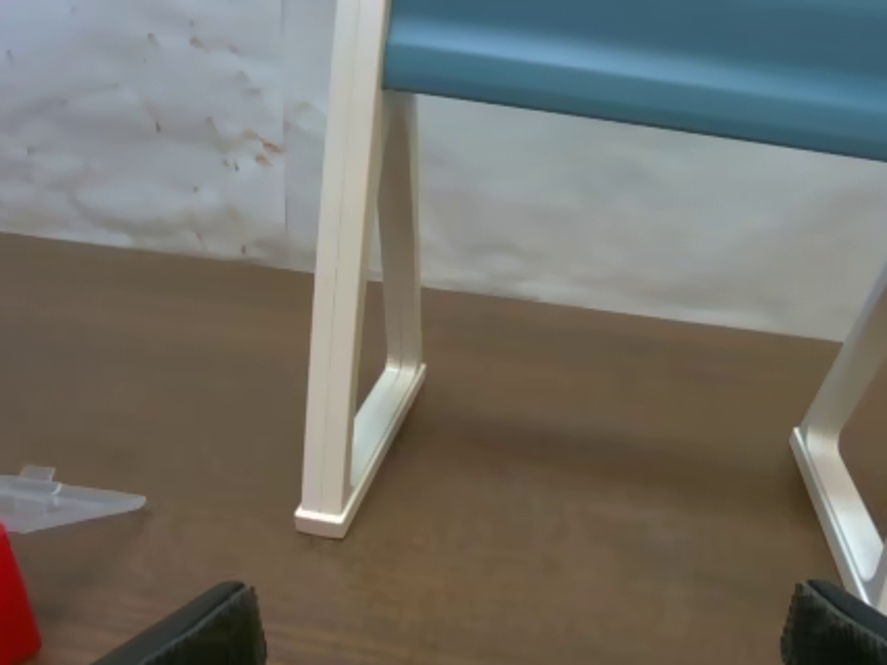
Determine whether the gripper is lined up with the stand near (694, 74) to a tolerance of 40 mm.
no
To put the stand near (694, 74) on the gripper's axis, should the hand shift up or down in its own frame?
up
